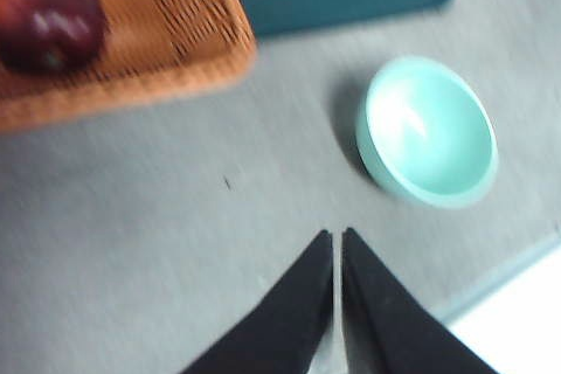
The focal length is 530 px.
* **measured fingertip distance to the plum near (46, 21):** 26 cm.
